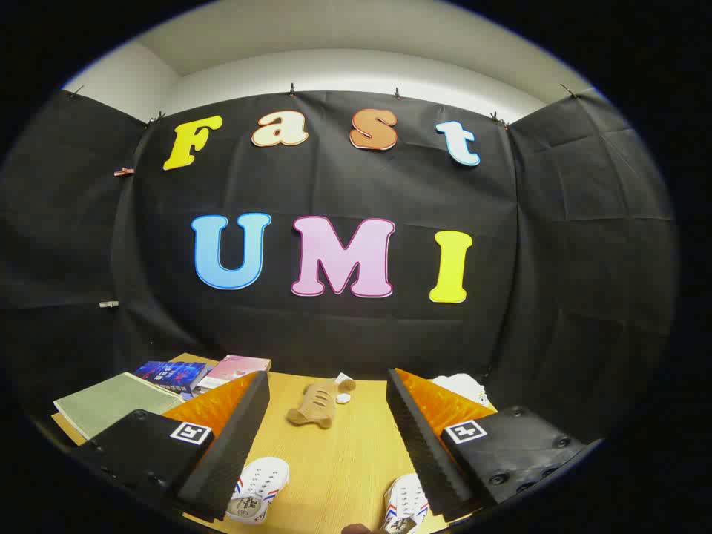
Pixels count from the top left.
1. how far is it the blue book seen at (x=171, y=374) to the bench seen at (x=333, y=459)
Reply in plain English.
Close to 57 cm.
2. Relative to the camera, is the surface at (x=209, y=412) farther off than the pink book seen at (x=233, y=369)? Write 1 for yes and 0 for no.
0
3. whats closer to the camera the small tan plush toy seen at (x=314, y=406) or the bench seen at (x=333, y=459)
Reply in plain English.
Should be the bench.
4. Need to know if the surface at (x=376, y=345) is further from the camera than the blue book seen at (x=171, y=374). Write 1 for yes and 0 for no.
1
5. Check whether the distance from the camera to the surface at (x=176, y=319) exceeds 170 cm. Write 1 for yes and 0 for no.
0
6. Is the surface at (x=236, y=374) nearer to the point the photo was taken from than the surface at (x=171, y=242)? Write 1 for yes and 0 for no.
1
7. Any idea how far the pink book seen at (x=233, y=369) is from the small tan plush toy seen at (x=314, y=406)? Reply in plain English.
I'd say 29 cm.
